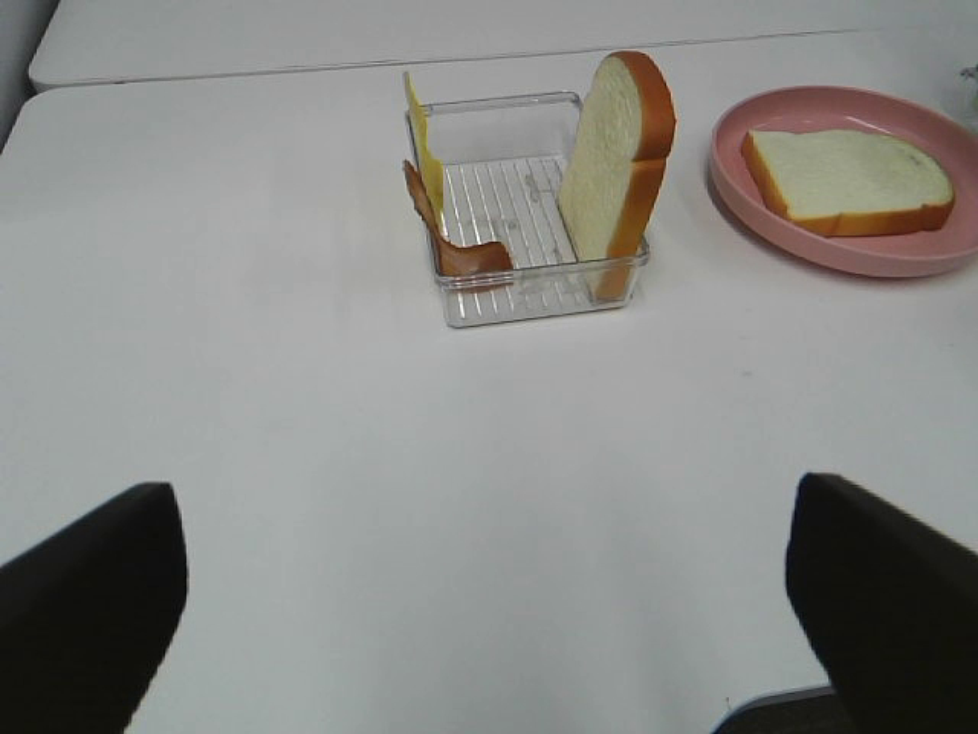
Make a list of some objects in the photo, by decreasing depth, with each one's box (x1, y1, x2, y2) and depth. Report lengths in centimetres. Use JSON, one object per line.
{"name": "clear wire basket", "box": [423, 92, 649, 327], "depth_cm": 60.2}
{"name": "bread slice", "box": [741, 130, 954, 235], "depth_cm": 54.1}
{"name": "pink plate", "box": [711, 87, 978, 277], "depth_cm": 52.5}
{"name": "yellow cheese slice", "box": [403, 72, 443, 219], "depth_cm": 51.8}
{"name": "bread slice", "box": [558, 50, 675, 260], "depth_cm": 45.7}

